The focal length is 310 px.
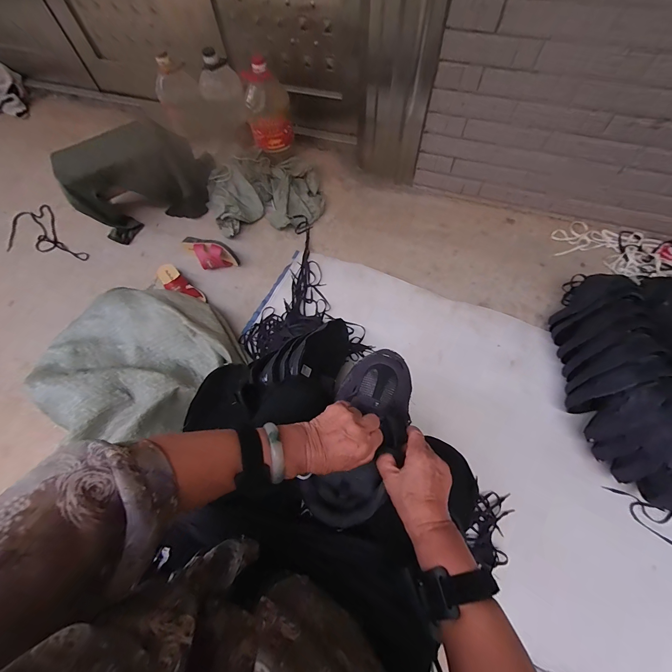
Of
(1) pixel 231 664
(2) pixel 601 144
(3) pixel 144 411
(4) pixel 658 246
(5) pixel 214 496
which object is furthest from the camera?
(4) pixel 658 246

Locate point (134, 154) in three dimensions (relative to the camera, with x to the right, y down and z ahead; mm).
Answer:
(-684, -615, 1036)

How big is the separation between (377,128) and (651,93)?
73.8 cm

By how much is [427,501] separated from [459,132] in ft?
3.670

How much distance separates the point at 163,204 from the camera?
1.164 m

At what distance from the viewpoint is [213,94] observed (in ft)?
3.702

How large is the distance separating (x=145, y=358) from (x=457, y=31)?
118.8 centimetres

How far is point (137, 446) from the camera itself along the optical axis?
10.95 inches

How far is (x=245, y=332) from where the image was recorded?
0.963 metres

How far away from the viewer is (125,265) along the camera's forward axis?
3.647ft

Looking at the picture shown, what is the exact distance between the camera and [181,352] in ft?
2.780

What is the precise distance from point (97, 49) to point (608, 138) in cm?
201.7

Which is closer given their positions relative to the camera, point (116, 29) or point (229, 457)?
point (229, 457)

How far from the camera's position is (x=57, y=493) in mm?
226

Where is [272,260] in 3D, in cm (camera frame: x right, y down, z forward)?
(-22.4, -26.6, 107.9)

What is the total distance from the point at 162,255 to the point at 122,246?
0.177m

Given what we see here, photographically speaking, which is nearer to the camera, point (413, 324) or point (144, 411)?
point (144, 411)

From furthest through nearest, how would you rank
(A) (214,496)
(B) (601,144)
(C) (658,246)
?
1. (C) (658,246)
2. (B) (601,144)
3. (A) (214,496)

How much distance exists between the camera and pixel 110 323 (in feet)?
2.787

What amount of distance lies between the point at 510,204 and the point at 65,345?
1505 millimetres

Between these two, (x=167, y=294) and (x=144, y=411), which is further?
(x=167, y=294)

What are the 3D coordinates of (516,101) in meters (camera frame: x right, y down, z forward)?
(0.524, -0.682, 0.887)

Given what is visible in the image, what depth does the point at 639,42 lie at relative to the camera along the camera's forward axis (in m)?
0.718
